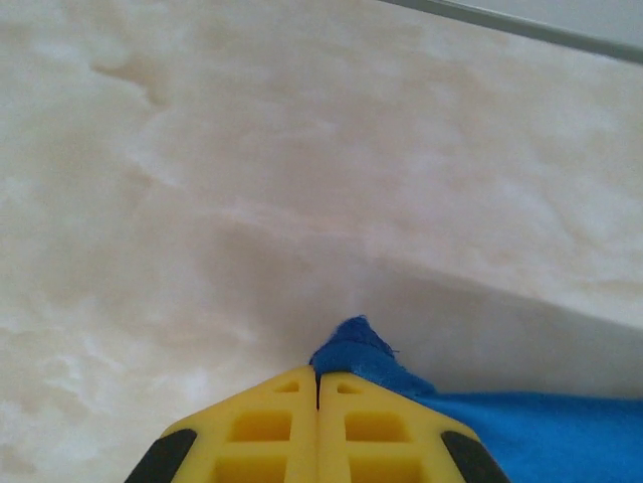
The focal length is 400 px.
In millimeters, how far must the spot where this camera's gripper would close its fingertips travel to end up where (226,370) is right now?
37

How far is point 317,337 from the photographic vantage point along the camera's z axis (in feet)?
0.39

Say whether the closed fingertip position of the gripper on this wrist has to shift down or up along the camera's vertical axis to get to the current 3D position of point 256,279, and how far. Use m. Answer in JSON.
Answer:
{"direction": "up", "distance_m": 0.024}

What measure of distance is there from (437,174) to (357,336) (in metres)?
0.06

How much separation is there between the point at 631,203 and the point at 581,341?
0.04 metres

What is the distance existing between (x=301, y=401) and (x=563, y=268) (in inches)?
3.67

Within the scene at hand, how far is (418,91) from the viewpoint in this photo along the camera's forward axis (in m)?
0.12

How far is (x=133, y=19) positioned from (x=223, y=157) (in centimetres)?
5.5

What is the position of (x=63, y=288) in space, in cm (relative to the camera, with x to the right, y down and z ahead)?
(-7.7, 1.3, 12.0)

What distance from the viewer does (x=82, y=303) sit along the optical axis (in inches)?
4.73

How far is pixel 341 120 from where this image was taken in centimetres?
12.3

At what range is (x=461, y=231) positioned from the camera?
0.395ft

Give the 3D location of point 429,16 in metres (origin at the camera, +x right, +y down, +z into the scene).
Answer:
(0.037, -0.073, 0.126)

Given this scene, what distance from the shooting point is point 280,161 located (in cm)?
12.3

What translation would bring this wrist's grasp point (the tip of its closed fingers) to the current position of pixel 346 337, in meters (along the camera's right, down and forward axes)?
(0.008, -0.007, 0.024)

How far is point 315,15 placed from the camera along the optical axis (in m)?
0.13

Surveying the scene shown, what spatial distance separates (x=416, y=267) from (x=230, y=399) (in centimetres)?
6.9

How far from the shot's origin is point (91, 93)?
0.12 meters

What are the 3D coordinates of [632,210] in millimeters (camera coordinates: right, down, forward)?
(98, -10, 121)

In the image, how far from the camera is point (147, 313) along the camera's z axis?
0.393 ft

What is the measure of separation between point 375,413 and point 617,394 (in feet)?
0.30

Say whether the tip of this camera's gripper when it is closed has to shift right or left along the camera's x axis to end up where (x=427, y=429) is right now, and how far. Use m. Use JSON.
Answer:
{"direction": "right", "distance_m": 0.018}
